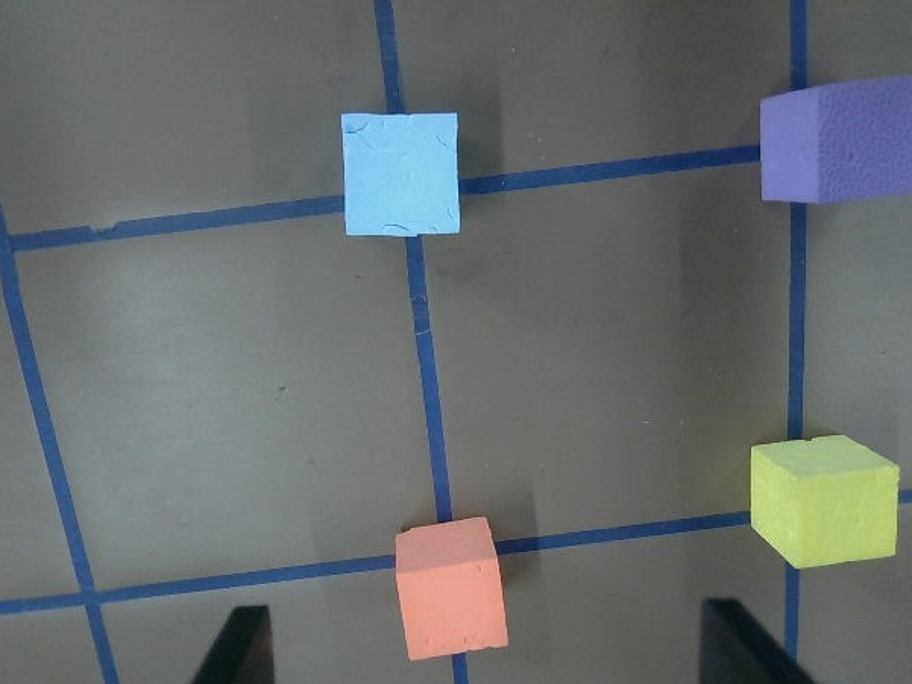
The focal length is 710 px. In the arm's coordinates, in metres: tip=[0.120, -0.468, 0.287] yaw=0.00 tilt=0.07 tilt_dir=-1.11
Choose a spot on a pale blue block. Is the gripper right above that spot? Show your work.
Pale blue block: pixel (401, 155)
Where the gripper would land: (435, 376)
Error right in the picture ≈ -0.017 m
Error up in the picture ≈ 0.128 m
Picture right, in the arm's axes = (cos(yaw), sin(yaw)) = (cos(0.00), sin(0.00)) = (1.000, 0.000)
Picture up, in the arm's axes = (-sin(yaw), cos(yaw)) = (0.000, 1.000)
Move = error right * picture right + error up * picture up = -0.017 * (1.000, 0.000) + 0.128 * (0.000, 1.000) = (-0.017, 0.128) m
Target = tip + move = (0.120, -0.468) + (-0.017, 0.128) = (0.103, -0.340) m
Length of the move = sqrt((-0.017)^2 + 0.128^2) = 0.129 m
Lined up (within 0.02 m)? 0.129 >= 0.02, so no
